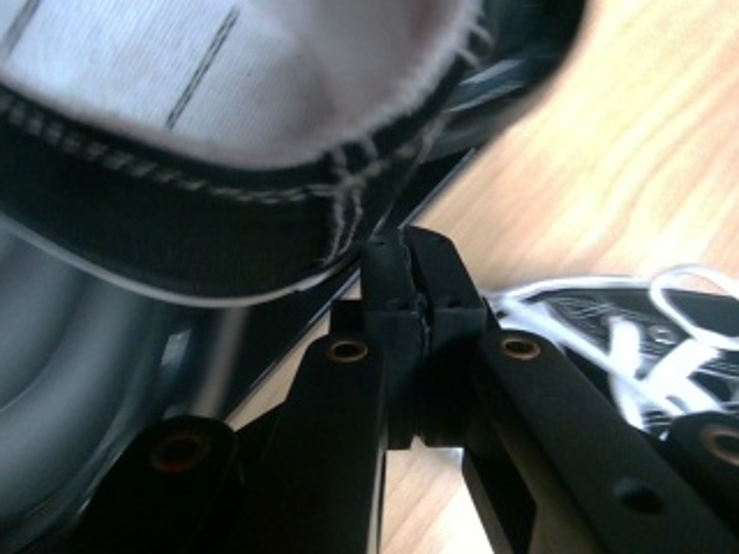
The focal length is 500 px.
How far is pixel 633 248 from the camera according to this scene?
9.56 inches

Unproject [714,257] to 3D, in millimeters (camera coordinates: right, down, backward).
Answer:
(167, -10, -243)

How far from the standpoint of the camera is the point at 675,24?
27.4 cm

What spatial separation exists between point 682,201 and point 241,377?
0.750ft

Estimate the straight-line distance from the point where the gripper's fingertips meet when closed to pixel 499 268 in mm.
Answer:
144

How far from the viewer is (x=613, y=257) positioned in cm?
24.2

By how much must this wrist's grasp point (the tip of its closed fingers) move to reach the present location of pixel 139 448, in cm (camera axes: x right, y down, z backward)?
(-3.1, 2.5, 4.9)

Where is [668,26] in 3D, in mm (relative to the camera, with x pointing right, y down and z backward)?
(163, -137, -274)

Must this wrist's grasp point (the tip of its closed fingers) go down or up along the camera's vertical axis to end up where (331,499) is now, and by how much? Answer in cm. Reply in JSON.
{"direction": "down", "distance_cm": 2.7}

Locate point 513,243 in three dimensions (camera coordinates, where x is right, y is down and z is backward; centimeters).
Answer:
(6.9, -1.6, -24.3)

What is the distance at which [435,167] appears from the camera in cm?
24.9

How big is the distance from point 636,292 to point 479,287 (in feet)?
0.219

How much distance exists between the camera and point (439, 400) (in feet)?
0.297

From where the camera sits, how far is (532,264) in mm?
240

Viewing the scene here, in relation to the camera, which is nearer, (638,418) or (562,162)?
(638,418)

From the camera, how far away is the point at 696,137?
0.258m

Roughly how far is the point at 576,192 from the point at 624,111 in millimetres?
54

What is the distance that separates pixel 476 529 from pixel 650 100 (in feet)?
0.754

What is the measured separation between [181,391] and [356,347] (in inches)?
6.49

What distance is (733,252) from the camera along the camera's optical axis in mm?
243

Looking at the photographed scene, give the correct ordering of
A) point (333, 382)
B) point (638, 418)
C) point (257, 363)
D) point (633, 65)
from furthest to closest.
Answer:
point (633, 65)
point (257, 363)
point (638, 418)
point (333, 382)

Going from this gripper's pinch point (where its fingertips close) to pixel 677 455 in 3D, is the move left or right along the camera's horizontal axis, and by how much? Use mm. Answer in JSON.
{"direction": "right", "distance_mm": 32}

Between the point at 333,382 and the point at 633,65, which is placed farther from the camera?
the point at 633,65

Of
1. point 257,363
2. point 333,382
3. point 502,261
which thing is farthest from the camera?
point 502,261

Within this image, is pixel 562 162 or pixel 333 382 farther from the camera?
pixel 562 162

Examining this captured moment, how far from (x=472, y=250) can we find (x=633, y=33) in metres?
0.156

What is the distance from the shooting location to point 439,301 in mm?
88
